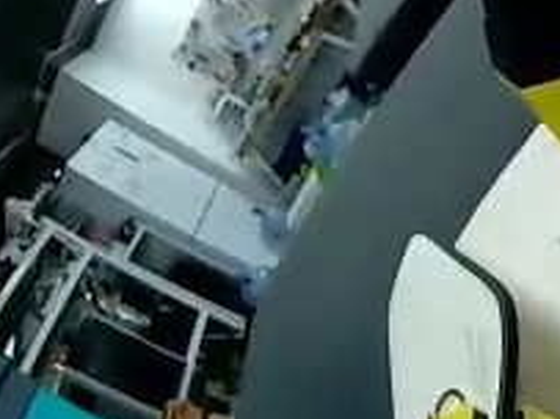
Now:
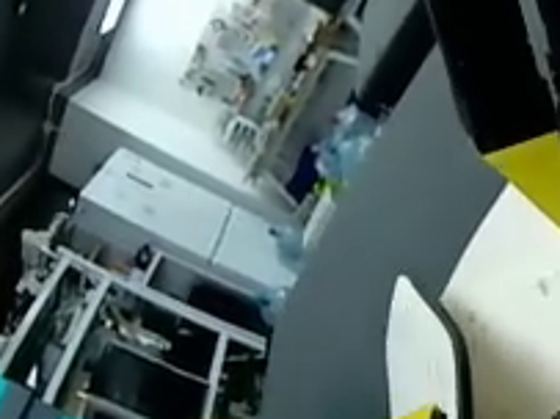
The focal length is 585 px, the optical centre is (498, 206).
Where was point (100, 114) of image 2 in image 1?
[91, 85]
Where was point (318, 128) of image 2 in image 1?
[308, 109]
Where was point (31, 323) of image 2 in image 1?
[11, 293]
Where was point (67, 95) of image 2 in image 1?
[59, 64]
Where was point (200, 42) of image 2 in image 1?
[194, 18]
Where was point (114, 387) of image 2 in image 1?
[91, 360]
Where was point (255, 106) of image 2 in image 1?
[246, 84]
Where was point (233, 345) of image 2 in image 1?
[212, 324]
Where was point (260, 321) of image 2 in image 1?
[241, 300]
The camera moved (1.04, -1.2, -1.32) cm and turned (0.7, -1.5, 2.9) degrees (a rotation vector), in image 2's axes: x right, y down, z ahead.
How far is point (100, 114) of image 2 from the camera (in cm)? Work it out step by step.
Match in image 1: (91, 85)
Lens distortion: too large to triangulate
Estimated depth ≈ 416.2 cm
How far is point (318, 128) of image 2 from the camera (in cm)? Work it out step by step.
Match in image 1: (308, 109)
Lens distortion: too large to triangulate
Estimated depth ≈ 469.0 cm
